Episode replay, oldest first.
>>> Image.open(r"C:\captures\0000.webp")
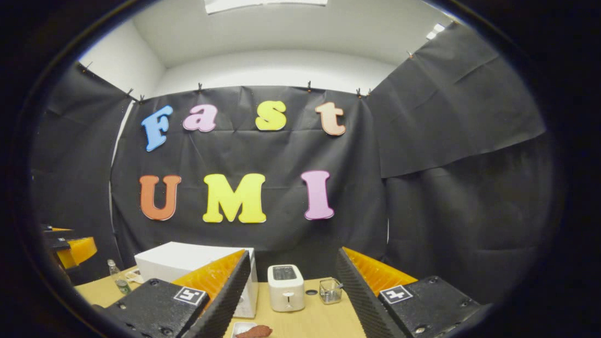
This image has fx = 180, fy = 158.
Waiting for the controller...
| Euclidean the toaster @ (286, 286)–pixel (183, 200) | 76.8 cm. |
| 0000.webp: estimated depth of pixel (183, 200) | 82.2 cm. |
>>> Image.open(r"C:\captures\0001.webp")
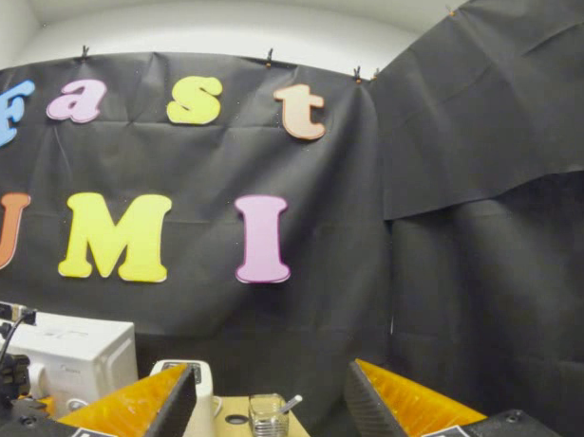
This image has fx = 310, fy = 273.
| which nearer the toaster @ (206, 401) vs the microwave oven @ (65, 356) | The microwave oven. |
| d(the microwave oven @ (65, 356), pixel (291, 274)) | 69.3 cm. |
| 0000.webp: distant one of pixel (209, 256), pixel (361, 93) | Pixel (361, 93). |
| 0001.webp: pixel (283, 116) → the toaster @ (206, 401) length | 103.0 cm. |
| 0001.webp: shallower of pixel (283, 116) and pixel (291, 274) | Pixel (291, 274). |
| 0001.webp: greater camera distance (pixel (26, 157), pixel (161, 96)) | Pixel (161, 96). |
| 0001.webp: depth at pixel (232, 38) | 121.1 cm. |
